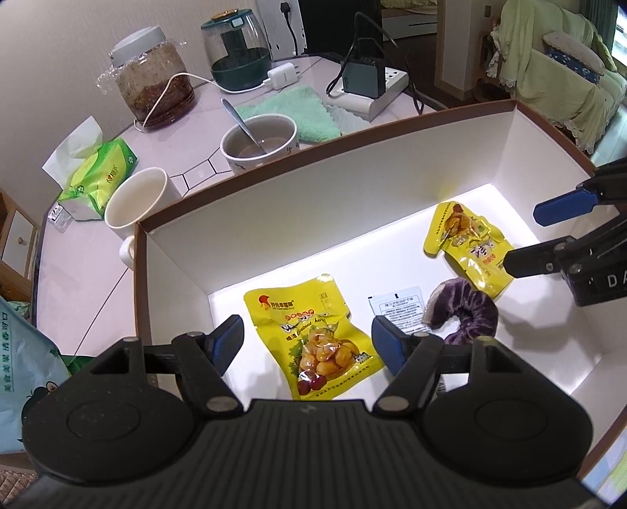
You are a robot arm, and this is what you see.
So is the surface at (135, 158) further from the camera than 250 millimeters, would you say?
yes
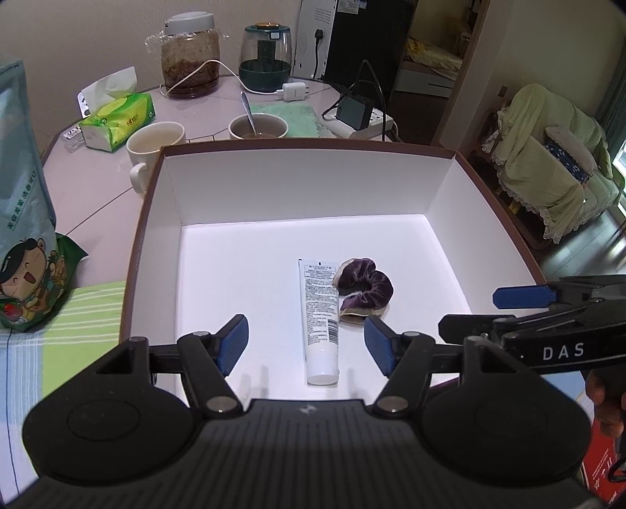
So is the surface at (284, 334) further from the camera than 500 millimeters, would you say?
no
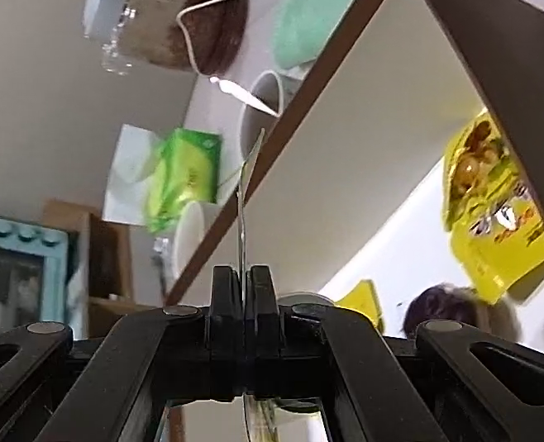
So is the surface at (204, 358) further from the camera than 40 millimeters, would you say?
yes
